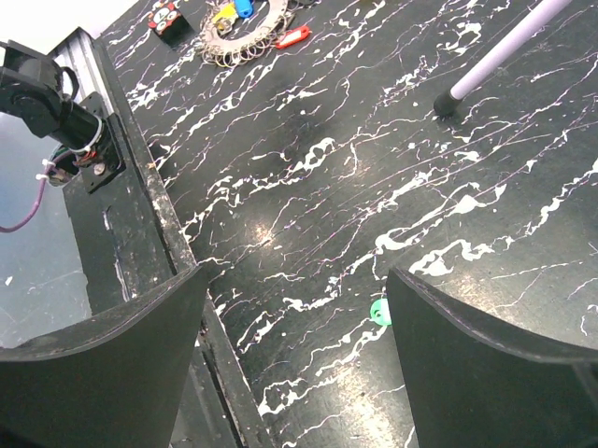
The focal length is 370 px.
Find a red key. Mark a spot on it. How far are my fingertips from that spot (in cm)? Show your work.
Where the fingertips would meet: pixel (295, 276), depth ≈ 14.9 cm
Red key: pixel (293, 36), depth ≈ 47.2 cm
Forward = object depth − fingertip depth = 47.2 − 14.9 = 32.3 cm
Right of the fingertips ≈ -0.6 cm
Down from the fingertips ≈ -26.7 cm
Distance = √(forward² + right² + down²) = √(32.3² + (-0.6)² + (-26.7)²) = 41.9 cm
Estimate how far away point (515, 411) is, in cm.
6.2
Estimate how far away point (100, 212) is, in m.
0.503
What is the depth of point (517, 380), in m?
0.061
